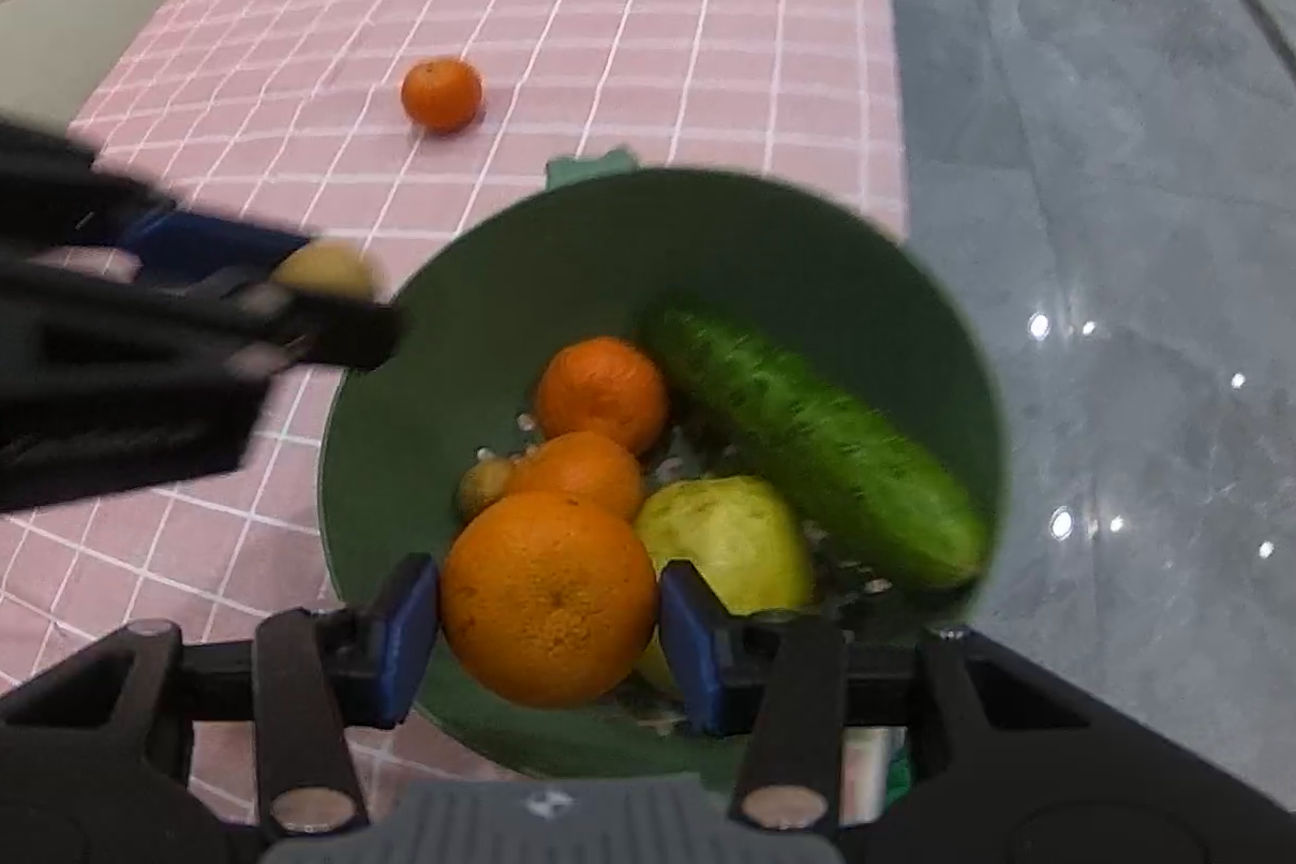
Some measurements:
Would moving the cucumber rightward in the camera view bring it horizontally closer to the orange at (x=548, y=596)? Answer: no
Would sliding the cucumber a little rightward in the image bring it nearer to the orange at (x=548, y=596)? Answer: no
If the two were slid sideways, each keeping its distance from the camera, until they overlapped in the picture, which of the cucumber or the orange at (x=548, y=596) would be on top? Answer: the orange
Assuming they are the same real size, which would fill less of this camera's frame, the orange at (x=548, y=596) or the cucumber? Answer: the cucumber
With y growing downward, would a filter keeping objects whose y is smaller than the y of the orange at (x=548, y=596) keep the cucumber? Answer: yes
